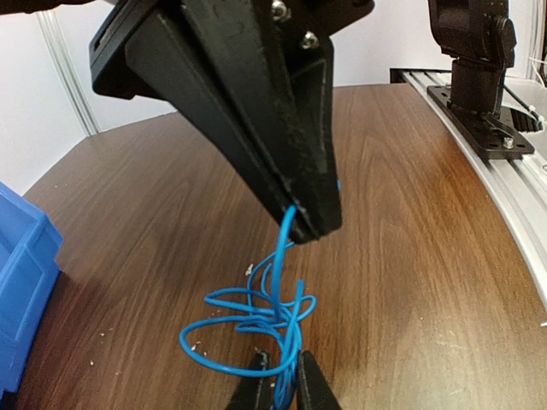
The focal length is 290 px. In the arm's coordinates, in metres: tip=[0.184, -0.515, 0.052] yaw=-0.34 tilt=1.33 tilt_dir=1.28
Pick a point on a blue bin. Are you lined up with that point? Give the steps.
Blue bin: pixel (31, 243)
Spot straight below the gripper: (300, 392)
Gap right in the image ≈ -0.201 m
Gap up in the image ≈ 0.075 m
Image right, in the arm's axes = (cos(yaw), sin(yaw)) = (cos(-0.34), sin(-0.34)) = (0.943, -0.333)
Image up, in the arm's axes = (-sin(yaw), cos(yaw)) = (0.333, 0.943)
Move = gap right × image right + gap up × image up = -0.201 × (0.943, -0.333) + 0.075 × (0.333, 0.943) = (-0.165, 0.138) m
New position = tip + move = (0.184, -0.515) + (-0.165, 0.138) = (0.019, -0.377) m
Distance to move = √((-0.165)² + 0.138²) = 0.215 m
Lined up (within 0.02 m)? 0.215 ≥ 0.02, so no
